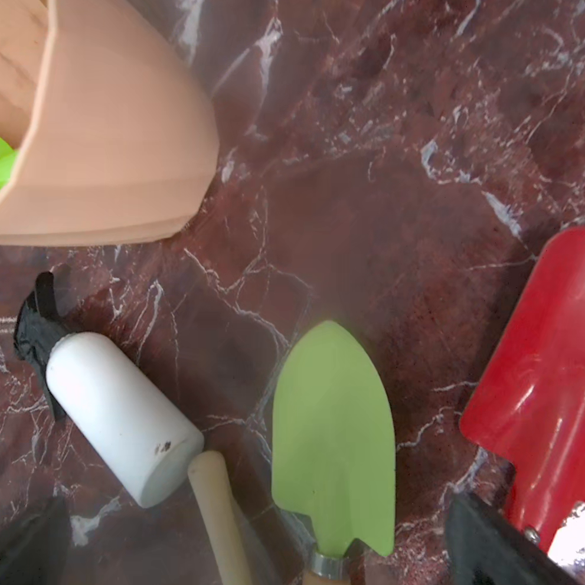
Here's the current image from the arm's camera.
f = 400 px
- If a person has spotted the bare wooden handle, is looking rightward in the picture the right advice for finding the white spray bottle at pixel [118, 416]?
- No.
- Cutting away the image from the top down, is the white spray bottle at pixel [118, 416] gone before the bare wooden handle?
- Yes.
- If the white spray bottle at pixel [118, 416] slid into the bare wooden handle, which way would the bare wooden handle get knocked from the camera's view, left or right?
- Right.
- With y measured downward from the top of the image, whose center has the higher y number, the white spray bottle at pixel [118, 416] or the bare wooden handle?
- The bare wooden handle.
